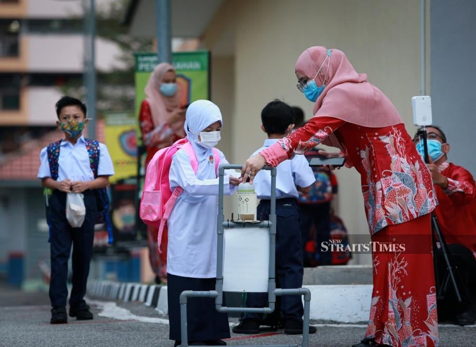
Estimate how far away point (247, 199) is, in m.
7.142
